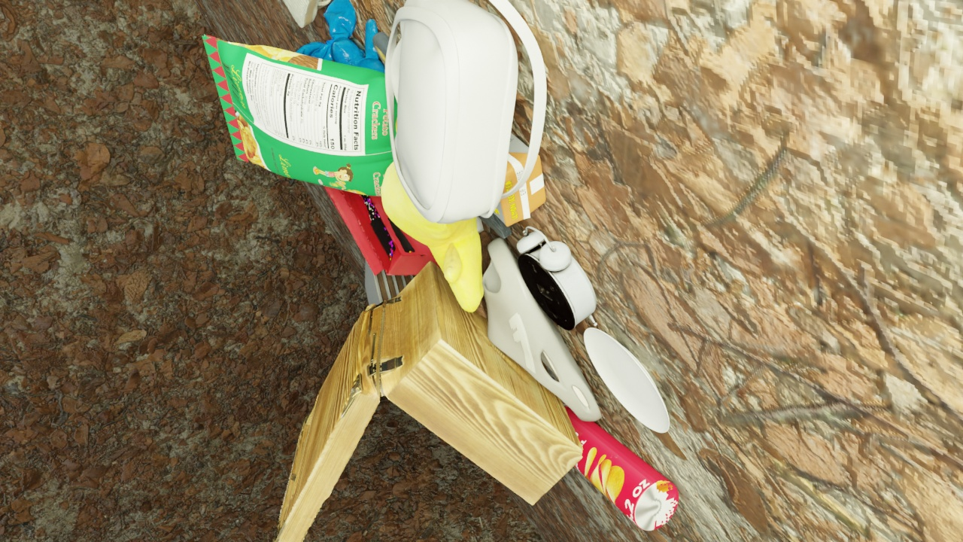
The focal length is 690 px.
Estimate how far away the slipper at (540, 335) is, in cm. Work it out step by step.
Opposite edges: (489, 242), (596, 421)
Actual size across the line of sight ~ 25.6 cm
Size in the image = sqrt((596 - 489)**2 + (421 - 242)**2) = 209 px
Distance = focal length * actual size / size in the image = 690 * 25.6 / 209 = 84.5 cm
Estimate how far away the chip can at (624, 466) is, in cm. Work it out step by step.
Opposite edges: (565, 408), (679, 498)
Actual size across the line of sight ~ 19.5 cm
Size in the image = sqrt((679 - 565)**2 + (498 - 408)**2) = 145 px
Distance = focal length * actual size / size in the image = 690 * 19.5 / 145 = 92.8 cm
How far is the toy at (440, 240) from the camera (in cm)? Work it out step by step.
Opposite edges: (384, 173), (483, 294)
Actual size across the line of sight ~ 17.6 cm
Size in the image = sqrt((483 - 384)**2 + (294 - 173)**2) = 156 px
Distance = focal length * actual size / size in the image = 690 * 17.6 / 156 = 77.8 cm
